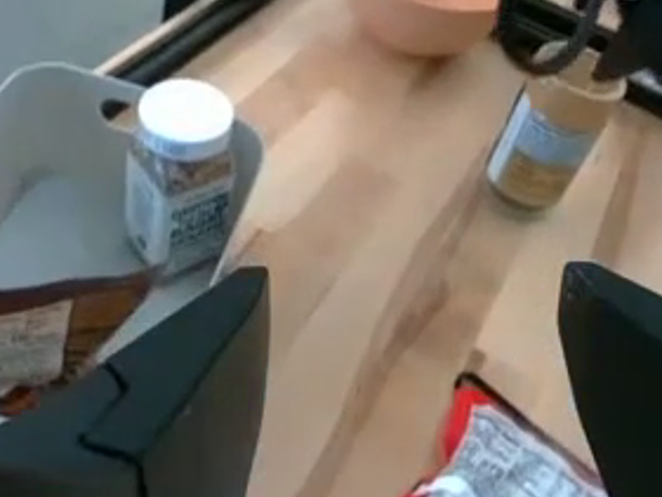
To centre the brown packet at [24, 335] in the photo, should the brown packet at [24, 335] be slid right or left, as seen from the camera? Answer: Right
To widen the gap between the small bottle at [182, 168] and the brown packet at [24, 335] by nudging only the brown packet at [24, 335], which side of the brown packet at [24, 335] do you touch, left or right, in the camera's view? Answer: Right
